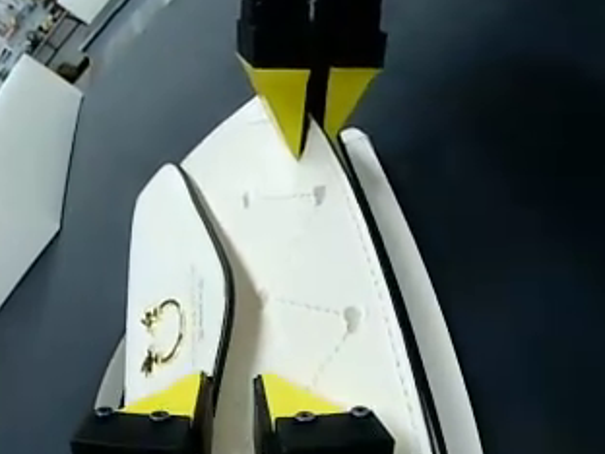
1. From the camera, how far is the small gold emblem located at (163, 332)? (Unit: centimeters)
Around 15.8 centimeters
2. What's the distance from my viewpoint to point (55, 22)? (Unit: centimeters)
Around 405.5 centimeters
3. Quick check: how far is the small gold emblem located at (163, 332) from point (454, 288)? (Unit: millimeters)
Around 121 millimeters
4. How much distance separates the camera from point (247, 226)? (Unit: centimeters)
Around 16.8 centimeters
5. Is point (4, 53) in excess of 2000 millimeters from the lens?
Yes
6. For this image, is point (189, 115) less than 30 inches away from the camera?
Yes
